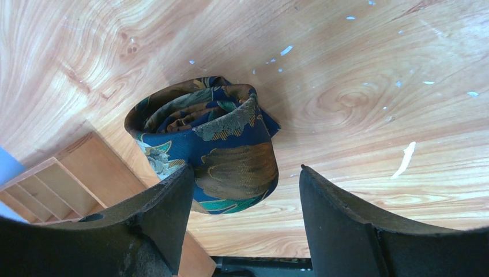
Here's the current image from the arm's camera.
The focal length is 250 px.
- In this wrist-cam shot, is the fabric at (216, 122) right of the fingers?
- No
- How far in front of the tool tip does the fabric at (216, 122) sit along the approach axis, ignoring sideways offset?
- Around 0.4 inches
